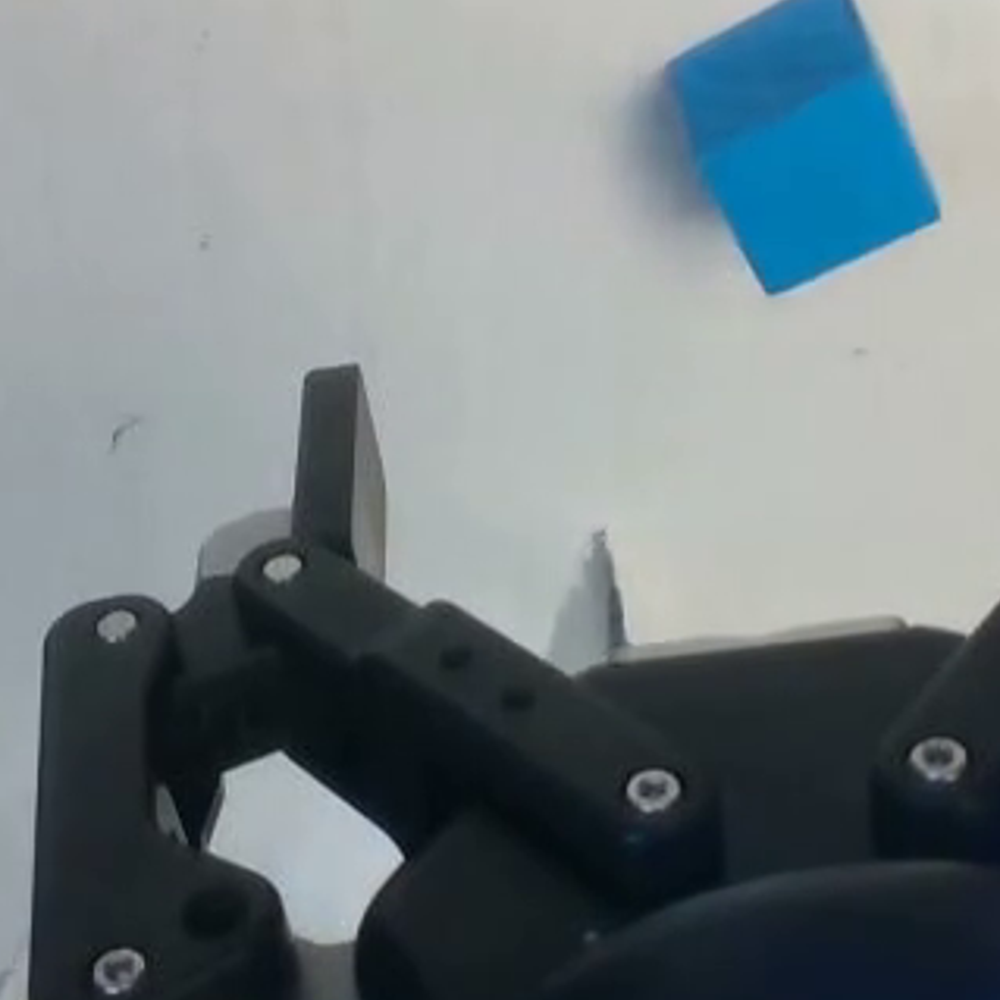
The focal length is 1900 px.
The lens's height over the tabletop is 47 cm.
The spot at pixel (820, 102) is 5 cm above the tabletop.
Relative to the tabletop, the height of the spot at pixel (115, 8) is 0 cm.
